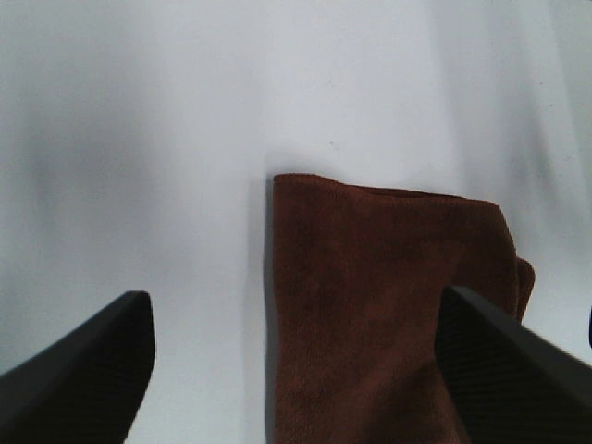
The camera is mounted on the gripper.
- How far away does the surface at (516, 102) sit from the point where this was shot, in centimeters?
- roughly 36.5 centimeters
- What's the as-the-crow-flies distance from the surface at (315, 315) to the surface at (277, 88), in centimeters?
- roughly 12.7 centimeters
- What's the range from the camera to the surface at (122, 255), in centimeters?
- roughly 20.5 centimeters
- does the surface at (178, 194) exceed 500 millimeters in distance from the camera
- nope
